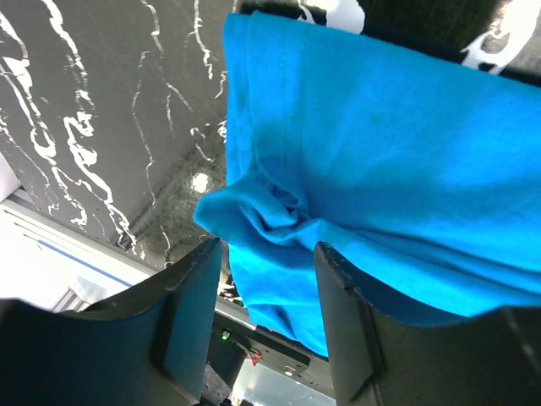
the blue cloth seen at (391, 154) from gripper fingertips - 66 millimeters
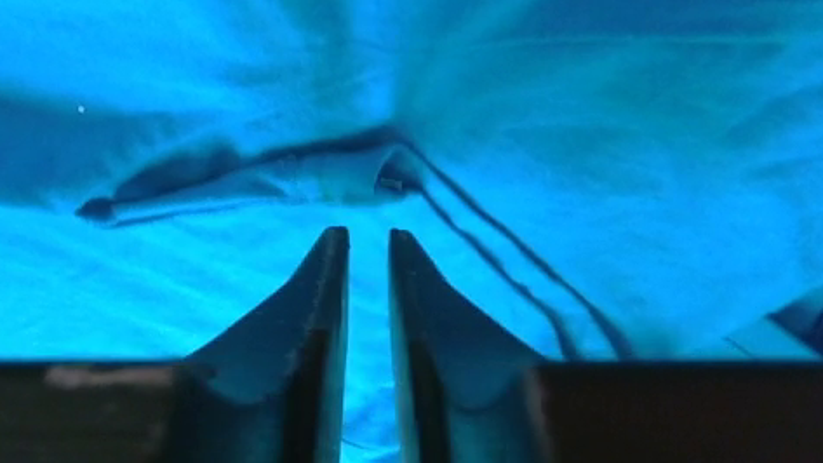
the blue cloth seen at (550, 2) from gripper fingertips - 64 millimeters
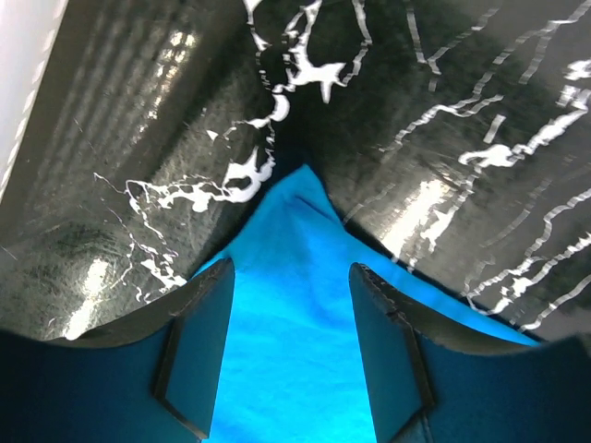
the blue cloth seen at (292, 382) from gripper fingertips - 110 millimeters
